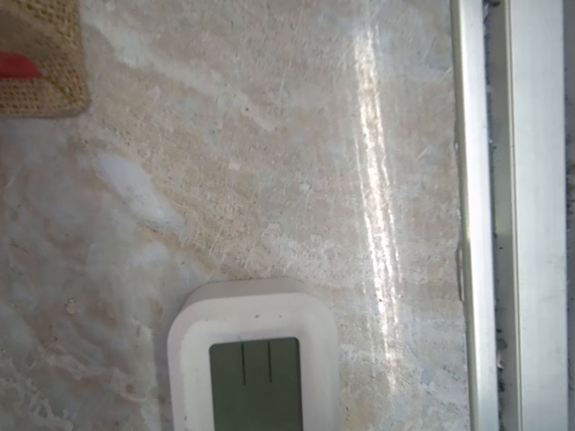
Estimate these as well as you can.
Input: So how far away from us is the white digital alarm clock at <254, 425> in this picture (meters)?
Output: 0.112 m
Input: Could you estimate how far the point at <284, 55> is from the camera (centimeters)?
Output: 13.8 cm
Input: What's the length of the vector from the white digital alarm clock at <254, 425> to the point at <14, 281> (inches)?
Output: 4.0 in
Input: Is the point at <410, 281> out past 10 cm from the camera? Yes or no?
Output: yes
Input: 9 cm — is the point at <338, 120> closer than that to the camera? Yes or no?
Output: no
